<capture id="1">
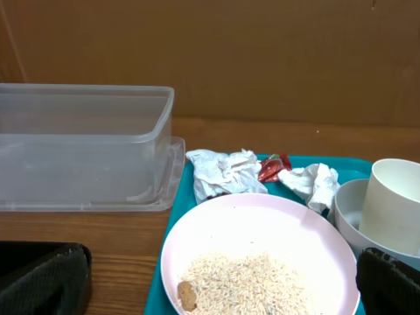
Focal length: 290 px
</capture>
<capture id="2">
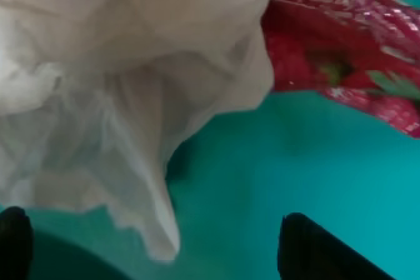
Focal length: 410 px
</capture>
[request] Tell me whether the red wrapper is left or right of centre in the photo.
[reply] Right.
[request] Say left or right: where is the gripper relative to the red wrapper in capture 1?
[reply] Left.
